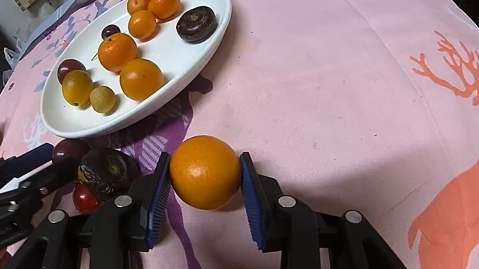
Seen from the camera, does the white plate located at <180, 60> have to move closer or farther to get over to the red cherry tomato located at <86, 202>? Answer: closer
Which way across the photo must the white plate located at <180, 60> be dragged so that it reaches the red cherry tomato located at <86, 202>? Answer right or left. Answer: left
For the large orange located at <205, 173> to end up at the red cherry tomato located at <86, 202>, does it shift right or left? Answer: left
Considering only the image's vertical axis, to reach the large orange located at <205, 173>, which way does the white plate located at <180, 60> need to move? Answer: down
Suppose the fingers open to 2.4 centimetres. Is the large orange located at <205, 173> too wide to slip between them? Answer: yes
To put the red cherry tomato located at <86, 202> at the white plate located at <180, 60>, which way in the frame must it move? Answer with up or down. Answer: up
